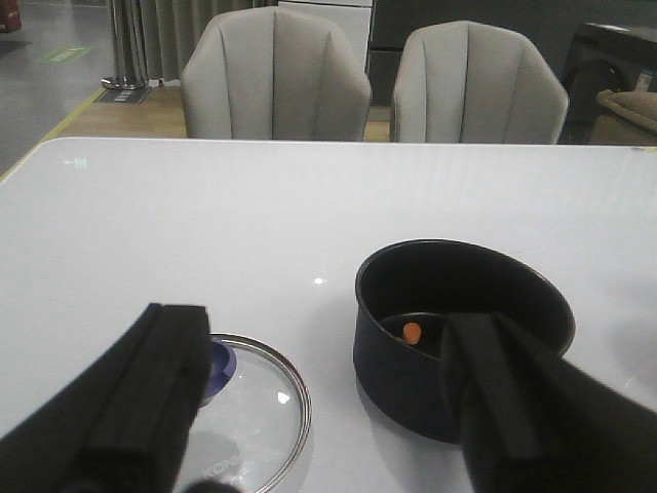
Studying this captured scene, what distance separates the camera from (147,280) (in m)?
0.539

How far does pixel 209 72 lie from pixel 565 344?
1.113 m

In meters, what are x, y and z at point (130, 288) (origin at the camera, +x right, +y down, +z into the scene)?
(-0.207, 0.067, 0.526)

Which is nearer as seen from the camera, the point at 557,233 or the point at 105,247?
the point at 105,247

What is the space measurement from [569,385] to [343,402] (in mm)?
353

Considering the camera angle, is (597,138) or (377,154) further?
(597,138)

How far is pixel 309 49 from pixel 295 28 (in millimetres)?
69

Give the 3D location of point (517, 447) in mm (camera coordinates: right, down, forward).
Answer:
(29, 35, 79)

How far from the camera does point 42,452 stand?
0.068 m

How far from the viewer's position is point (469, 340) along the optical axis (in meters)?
0.100

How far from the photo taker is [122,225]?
633mm

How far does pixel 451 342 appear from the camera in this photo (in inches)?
4.13

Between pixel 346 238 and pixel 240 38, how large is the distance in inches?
33.94

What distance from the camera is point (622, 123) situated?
1.715 m

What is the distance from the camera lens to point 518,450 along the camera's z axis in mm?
78

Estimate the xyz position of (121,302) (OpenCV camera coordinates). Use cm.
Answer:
(-20.7, 7.8, 50.4)

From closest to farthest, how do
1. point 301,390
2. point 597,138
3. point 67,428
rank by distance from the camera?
point 67,428
point 301,390
point 597,138

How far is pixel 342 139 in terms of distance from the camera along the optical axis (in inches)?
52.92

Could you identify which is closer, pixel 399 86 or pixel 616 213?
pixel 616 213

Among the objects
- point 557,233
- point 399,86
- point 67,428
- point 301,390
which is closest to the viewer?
point 67,428

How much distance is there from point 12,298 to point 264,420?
11.55 inches

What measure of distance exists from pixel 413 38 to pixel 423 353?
118.8 cm

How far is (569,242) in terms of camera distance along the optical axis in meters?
0.670
